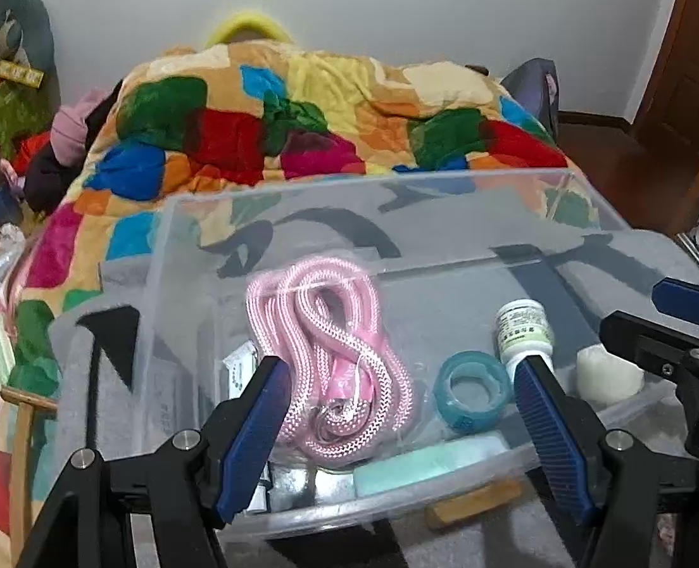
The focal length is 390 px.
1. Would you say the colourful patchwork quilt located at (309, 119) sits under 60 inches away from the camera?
Yes
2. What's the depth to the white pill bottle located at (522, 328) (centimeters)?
19.1
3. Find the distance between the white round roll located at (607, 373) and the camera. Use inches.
6.7
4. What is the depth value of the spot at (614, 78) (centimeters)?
162.6
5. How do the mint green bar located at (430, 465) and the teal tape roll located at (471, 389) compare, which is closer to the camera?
mint green bar
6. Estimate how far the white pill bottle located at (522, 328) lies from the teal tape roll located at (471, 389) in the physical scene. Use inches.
1.6
